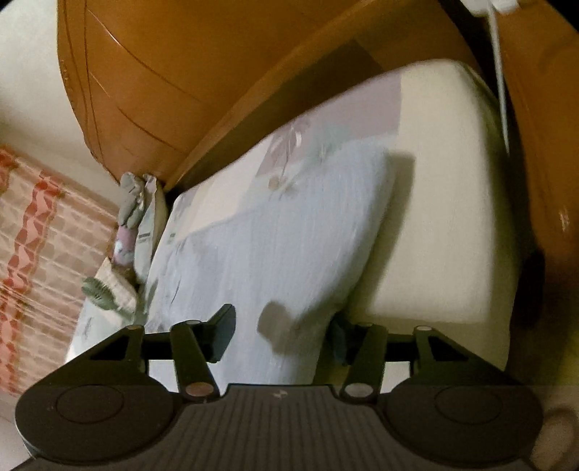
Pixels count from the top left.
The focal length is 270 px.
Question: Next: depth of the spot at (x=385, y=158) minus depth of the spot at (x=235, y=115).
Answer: about -21.9 centimetres

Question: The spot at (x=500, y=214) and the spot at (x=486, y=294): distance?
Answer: about 3.9 centimetres

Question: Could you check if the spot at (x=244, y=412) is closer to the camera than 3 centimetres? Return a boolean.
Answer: false

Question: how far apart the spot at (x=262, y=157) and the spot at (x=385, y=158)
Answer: about 25.4 centimetres

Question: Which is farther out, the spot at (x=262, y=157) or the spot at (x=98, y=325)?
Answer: the spot at (x=98, y=325)

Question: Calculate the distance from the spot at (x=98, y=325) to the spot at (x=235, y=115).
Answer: about 75.5 centimetres

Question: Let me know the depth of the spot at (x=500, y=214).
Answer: about 9.5 centimetres

